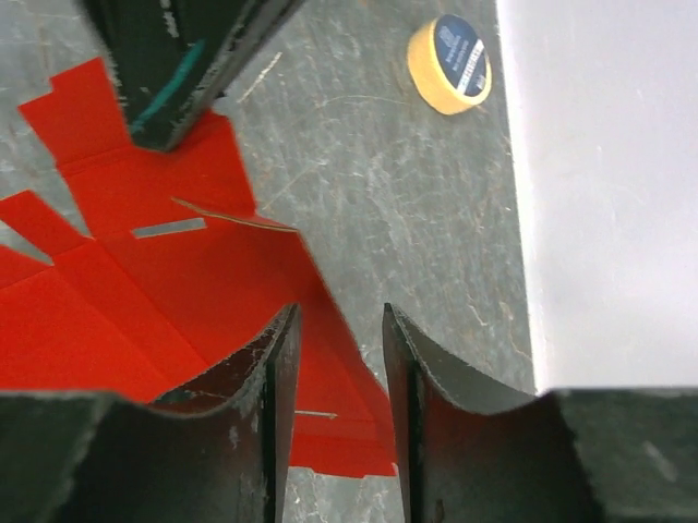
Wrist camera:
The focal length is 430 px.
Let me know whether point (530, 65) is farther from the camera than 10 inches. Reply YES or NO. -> YES
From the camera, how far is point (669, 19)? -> roughly 47.7 centimeters
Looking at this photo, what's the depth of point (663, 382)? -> roughly 49.5 centimeters
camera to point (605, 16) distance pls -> roughly 52.6 centimeters
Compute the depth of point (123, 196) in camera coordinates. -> roughly 14.9 centimeters
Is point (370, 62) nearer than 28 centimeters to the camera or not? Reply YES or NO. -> NO
